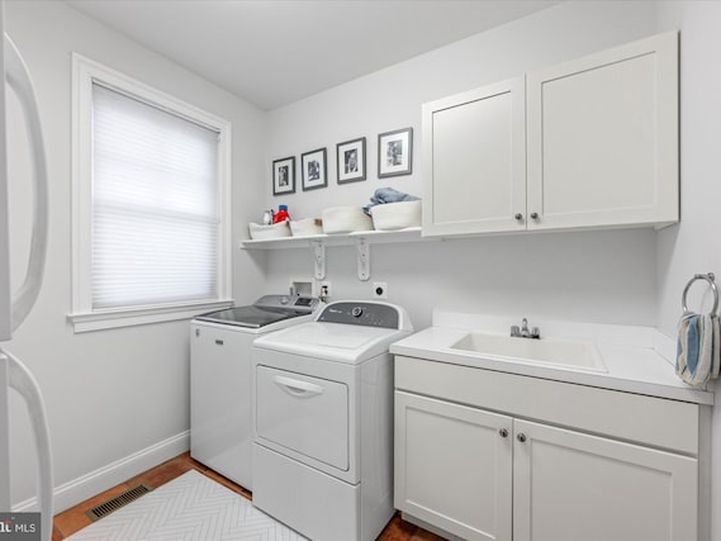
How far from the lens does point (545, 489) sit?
48.5 inches

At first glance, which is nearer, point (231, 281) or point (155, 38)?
point (155, 38)

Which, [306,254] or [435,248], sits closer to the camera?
[435,248]

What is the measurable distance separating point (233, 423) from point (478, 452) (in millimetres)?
1328

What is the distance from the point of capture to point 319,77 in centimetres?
236

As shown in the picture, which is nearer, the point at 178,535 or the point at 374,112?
the point at 178,535

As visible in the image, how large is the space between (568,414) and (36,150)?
63.6 inches

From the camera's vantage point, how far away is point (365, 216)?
6.79 ft

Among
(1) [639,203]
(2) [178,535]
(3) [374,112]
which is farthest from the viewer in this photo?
(3) [374,112]

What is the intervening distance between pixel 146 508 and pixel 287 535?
78 cm

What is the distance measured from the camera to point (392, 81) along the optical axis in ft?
7.23

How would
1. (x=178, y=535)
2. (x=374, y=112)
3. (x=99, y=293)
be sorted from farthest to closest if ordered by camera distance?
1. (x=374, y=112)
2. (x=99, y=293)
3. (x=178, y=535)

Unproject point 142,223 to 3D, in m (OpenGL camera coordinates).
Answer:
(-1.36, 0.29, -2.03)

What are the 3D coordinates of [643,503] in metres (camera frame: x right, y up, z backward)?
(0.93, -0.77, -1.08)

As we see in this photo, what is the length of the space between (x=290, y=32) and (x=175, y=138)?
1.02 metres

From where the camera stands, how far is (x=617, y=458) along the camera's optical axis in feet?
3.64

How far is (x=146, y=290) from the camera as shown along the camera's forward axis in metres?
2.05

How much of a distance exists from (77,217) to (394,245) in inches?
70.2

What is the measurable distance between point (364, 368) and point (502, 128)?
1258 millimetres

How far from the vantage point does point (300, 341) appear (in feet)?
5.41

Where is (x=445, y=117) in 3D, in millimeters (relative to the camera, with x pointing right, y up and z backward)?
(429, 775, -1663)

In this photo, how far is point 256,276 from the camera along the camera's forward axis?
2.76 meters

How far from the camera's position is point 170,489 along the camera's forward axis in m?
1.85
